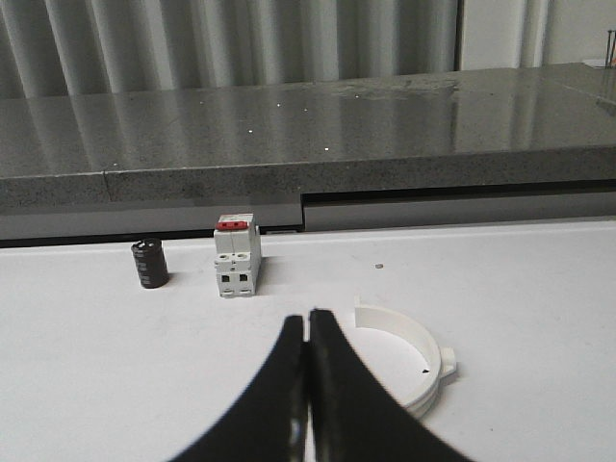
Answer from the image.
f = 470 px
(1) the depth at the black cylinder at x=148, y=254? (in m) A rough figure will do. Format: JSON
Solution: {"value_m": 0.49}
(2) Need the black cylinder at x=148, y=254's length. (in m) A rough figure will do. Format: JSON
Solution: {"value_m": 0.05}
